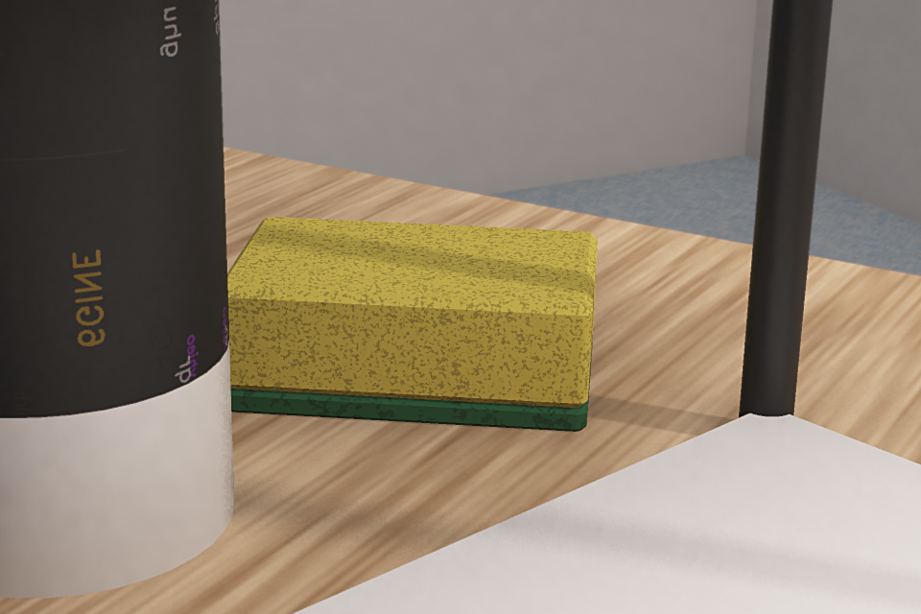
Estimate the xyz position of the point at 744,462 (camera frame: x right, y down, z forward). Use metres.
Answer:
(0.065, 0.036, 0.399)

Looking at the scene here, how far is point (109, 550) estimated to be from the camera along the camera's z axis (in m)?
0.354

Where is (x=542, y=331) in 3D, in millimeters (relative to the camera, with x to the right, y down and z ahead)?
(20, 6, 422)

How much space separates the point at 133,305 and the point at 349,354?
98 millimetres

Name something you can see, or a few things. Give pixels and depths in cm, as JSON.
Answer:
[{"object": "sponge", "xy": [413, 323], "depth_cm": 42.5}]

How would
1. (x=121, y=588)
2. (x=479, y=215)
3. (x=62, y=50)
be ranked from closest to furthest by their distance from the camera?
(x=62, y=50) < (x=121, y=588) < (x=479, y=215)

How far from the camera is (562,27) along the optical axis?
11.755ft

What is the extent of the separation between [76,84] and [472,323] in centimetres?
13.5

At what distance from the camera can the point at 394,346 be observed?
16.83 inches

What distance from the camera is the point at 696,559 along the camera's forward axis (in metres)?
0.356

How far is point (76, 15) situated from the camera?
314 millimetres

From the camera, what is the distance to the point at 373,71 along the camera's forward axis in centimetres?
339.4

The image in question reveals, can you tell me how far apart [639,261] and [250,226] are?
0.423 ft

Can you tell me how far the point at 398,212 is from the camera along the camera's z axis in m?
0.595

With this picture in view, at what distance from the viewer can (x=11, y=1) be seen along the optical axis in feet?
1.017

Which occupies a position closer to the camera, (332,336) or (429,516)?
(429,516)

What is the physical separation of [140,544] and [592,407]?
0.444 feet

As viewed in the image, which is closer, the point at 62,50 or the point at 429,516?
the point at 62,50
